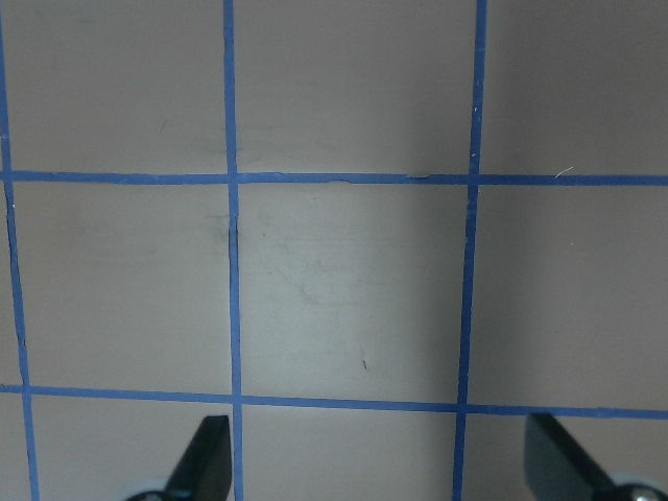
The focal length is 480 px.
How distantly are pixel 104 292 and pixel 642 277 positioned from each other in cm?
55.4

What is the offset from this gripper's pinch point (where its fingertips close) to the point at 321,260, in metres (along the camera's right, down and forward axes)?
(-0.029, -0.048, 0.336)

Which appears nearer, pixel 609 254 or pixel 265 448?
pixel 609 254

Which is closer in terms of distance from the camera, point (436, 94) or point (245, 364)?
point (436, 94)

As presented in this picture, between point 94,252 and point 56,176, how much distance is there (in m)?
0.087

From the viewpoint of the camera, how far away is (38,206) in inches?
20.05

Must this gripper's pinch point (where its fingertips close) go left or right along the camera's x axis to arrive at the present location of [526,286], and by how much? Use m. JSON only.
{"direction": "right", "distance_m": 0.177}

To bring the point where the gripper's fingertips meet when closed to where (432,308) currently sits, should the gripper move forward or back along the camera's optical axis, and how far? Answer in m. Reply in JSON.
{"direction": "forward", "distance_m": 0.336}

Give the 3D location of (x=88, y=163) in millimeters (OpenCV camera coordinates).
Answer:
(-259, -89, 499)

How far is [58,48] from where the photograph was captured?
1.587ft

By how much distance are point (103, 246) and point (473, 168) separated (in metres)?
0.390

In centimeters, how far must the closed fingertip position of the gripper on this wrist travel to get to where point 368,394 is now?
36.7

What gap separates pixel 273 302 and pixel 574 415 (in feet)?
1.100

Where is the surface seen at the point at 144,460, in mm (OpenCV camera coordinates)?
(-219, 238, 544)

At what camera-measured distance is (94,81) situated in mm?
486

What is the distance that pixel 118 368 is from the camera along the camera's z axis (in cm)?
53.0

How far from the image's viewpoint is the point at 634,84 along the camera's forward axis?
1.484ft

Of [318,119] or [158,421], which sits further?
[158,421]

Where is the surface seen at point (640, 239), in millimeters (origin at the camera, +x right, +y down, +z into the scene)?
(296, -10, 472)

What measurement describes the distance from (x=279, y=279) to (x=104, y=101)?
0.252m

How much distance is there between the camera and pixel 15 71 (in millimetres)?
490

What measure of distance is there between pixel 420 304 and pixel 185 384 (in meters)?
0.269

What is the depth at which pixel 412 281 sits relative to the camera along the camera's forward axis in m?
0.494

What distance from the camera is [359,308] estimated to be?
1.645ft

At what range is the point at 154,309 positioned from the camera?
20.35 inches
